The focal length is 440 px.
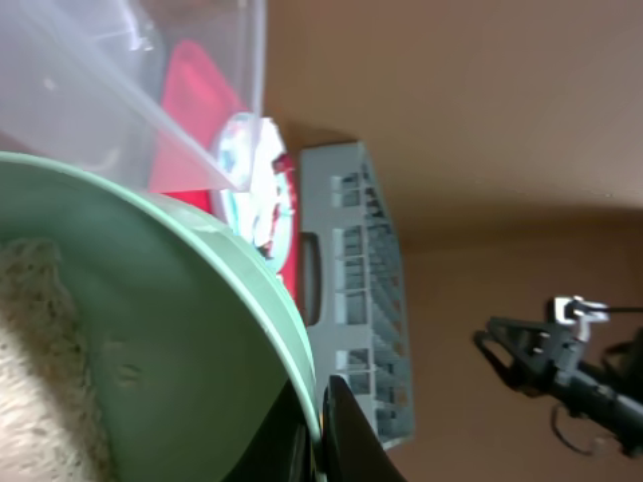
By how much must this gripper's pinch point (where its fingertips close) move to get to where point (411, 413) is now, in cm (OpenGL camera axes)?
(21.9, -38.0, -94.6)

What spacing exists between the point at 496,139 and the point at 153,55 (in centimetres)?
59.9

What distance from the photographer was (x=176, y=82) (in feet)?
1.136

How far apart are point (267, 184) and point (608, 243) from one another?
0.978m

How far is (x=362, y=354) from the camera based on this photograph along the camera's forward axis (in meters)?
0.604

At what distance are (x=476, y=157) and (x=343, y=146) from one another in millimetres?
262

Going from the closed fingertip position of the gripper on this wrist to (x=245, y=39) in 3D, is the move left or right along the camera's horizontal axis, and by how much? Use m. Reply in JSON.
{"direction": "left", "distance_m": 0.053}

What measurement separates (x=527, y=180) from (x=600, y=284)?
1.285 feet

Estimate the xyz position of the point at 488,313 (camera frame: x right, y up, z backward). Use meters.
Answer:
(0.426, -0.186, -1.109)

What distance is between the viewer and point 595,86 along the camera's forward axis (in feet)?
2.084

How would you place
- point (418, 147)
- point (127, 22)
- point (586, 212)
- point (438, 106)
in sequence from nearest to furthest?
1. point (127, 22)
2. point (438, 106)
3. point (418, 147)
4. point (586, 212)

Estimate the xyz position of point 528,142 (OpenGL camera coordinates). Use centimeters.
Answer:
(36.5, 17.3, -76.3)

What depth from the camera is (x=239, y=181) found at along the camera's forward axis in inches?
10.53

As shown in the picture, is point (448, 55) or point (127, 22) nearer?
point (127, 22)

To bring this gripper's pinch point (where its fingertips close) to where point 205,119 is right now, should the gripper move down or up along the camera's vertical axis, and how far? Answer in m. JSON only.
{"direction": "up", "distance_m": 0.120}

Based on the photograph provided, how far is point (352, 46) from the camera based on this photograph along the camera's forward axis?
573mm

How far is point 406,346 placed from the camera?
3.600 ft

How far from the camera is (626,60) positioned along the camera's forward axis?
1.934 feet

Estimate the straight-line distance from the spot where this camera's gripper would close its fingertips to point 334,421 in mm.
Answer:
25

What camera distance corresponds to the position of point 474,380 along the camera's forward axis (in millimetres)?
1074

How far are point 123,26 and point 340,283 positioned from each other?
0.432 metres

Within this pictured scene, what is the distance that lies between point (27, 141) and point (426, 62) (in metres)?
0.512

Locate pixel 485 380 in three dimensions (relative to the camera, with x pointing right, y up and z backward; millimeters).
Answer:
(405, -345, -1068)

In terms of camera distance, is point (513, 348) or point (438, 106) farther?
point (438, 106)

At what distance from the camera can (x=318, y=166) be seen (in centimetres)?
72.7

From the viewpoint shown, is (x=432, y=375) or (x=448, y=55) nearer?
(x=448, y=55)

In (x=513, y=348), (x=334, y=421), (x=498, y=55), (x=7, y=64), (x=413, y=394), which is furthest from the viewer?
(x=413, y=394)
